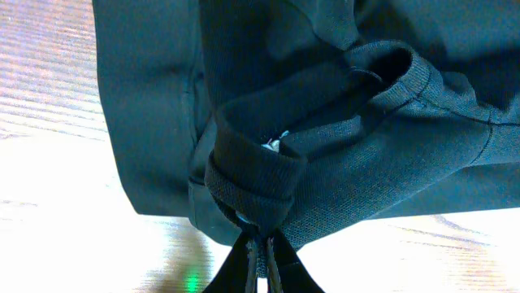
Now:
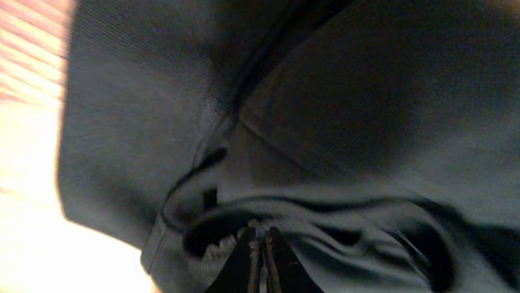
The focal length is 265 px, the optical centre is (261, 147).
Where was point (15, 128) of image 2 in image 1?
[18, 156]
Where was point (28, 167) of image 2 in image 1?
[34, 181]
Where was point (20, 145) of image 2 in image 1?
[25, 167]
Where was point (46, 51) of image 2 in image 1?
[21, 100]
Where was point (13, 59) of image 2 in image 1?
[5, 111]
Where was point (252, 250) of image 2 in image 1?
on the gripper
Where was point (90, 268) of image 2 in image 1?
[99, 253]
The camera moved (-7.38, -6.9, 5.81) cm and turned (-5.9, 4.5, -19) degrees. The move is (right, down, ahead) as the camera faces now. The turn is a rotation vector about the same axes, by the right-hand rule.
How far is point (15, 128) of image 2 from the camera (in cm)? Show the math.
In image 1: (18, 156)
Lens distortion: small
With the camera's turn undone = (18, 156) rotated by (5.9, -4.5, 19) degrees = (-12, 37)
Parallax in y = 37 - 128 = -91 px
Pixels from centre = 37 - 147 = -110 px
Depth = (focal length · move down - pixels from centre · move ahead) / parallax = (265 · (-6.9) - (-110) · 5.81) / (-91) = (-1828.5 - (-639.1)) / (-91) = -1189.4 / (-91) = 13.1 cm
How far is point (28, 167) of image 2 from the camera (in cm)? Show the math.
In image 1: (34, 181)
Lens distortion: small
With the camera's turn undone = (34, 181) rotated by (5.9, -4.5, 19) degrees = (0, 70)
Parallax in y = 70 - 167 = -97 px
Pixels from centre = 70 - 147 = -77 px
Depth = (focal length · move down - pixels from centre · move ahead) / parallax = (265 · (-6.9) - (-77) · 5.81) / (-97) = (-1828.5 - (-447.37)) / (-97) = -1381.13 / (-97) = 14.2 cm
